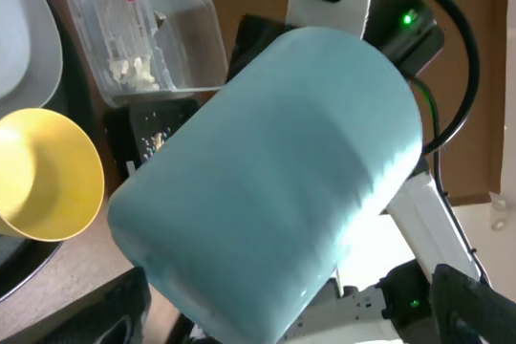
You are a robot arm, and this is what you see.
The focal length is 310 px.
The gap between the jaw tips and the yellow bowl near (44, 166) is about 13.3 inches.
To bring the tool in line with the light-blue cup near (244, 208), nudge it left.
In the pointing direction, the distance still to close between the jaws and the light-blue cup near (244, 208) is 0.2 inches.
